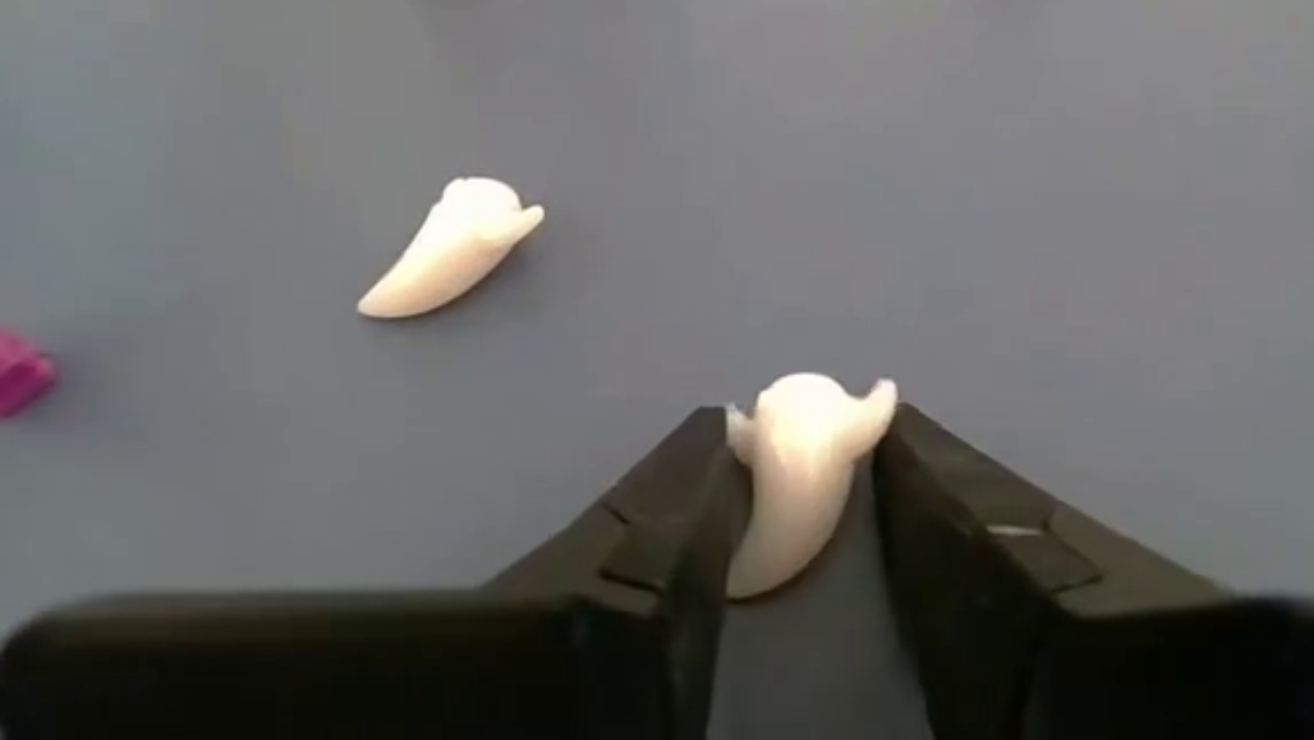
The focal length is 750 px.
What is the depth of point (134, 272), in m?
0.13
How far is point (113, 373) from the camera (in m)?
0.12
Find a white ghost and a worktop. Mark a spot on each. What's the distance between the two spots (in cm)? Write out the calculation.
White ghost: at (800, 476), depth ≈ 8.9 cm
Worktop: at (1149, 187), depth ≈ 12.5 cm
Offset across the image ≈ 7.4 cm
Depth offset = 12.5 - 8.9 = 3.6 cm
Distance = √(offset across the image² + depth offset²) = √(7.4² + 3.6²) = 8.2 cm
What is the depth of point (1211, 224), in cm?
12.0
